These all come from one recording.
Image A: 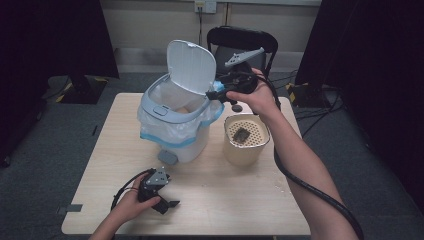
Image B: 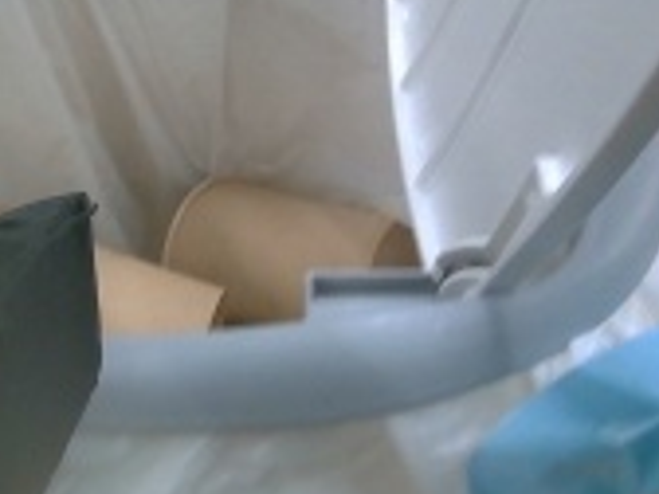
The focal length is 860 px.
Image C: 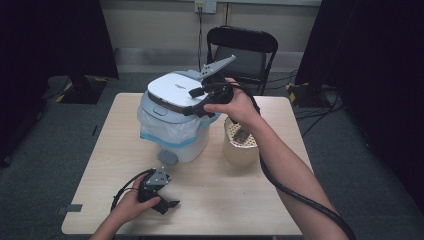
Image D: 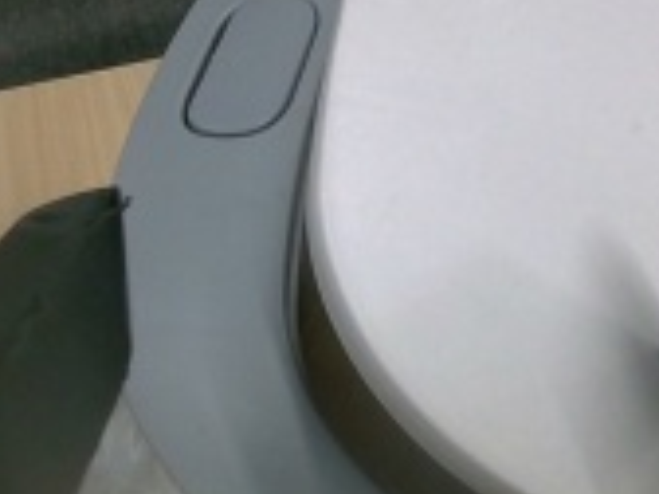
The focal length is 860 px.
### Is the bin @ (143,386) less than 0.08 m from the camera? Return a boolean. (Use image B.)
False

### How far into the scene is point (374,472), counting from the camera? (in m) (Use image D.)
0.115

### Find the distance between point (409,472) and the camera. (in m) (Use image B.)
0.141

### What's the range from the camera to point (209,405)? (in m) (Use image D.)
0.127

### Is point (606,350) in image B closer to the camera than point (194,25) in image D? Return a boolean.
True

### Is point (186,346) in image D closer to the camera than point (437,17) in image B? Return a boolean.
True

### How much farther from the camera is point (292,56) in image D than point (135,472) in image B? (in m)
0.027

